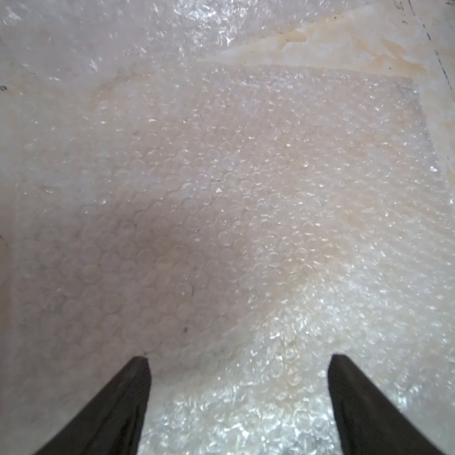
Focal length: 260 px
From the wrist cam's point of view, where is the bubble wrap sheet at 238,231 relative to the gripper's aim, horizontally and vertically?
0.1 centimetres right, then 1.2 centimetres up.
Along the gripper's axis, how far is the bubble wrap sheet at 238,231 ahead of the jaws?
7.9 centimetres.
